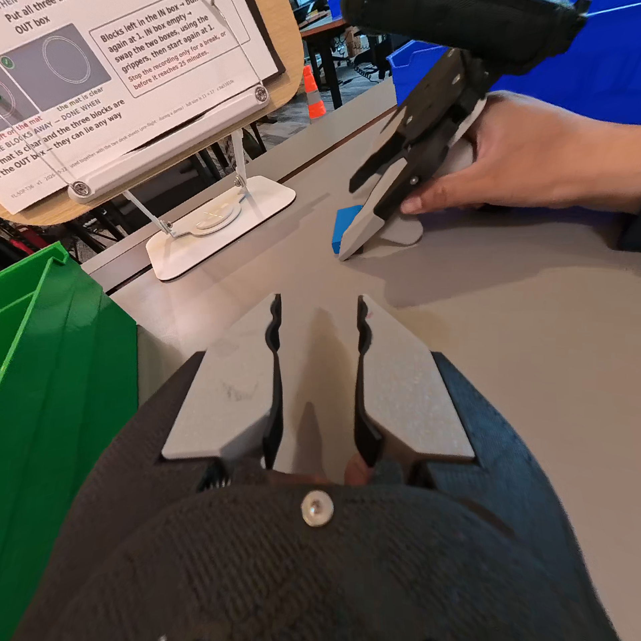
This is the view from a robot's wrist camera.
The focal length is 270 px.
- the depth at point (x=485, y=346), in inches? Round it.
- Around 7 in.
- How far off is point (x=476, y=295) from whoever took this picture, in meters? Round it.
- Around 0.20 m.
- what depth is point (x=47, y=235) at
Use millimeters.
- Around 2584 mm.
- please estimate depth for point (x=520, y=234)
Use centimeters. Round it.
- Around 22 cm.
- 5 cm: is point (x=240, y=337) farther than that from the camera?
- Yes.
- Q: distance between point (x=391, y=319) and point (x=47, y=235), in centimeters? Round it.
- Around 372 cm.
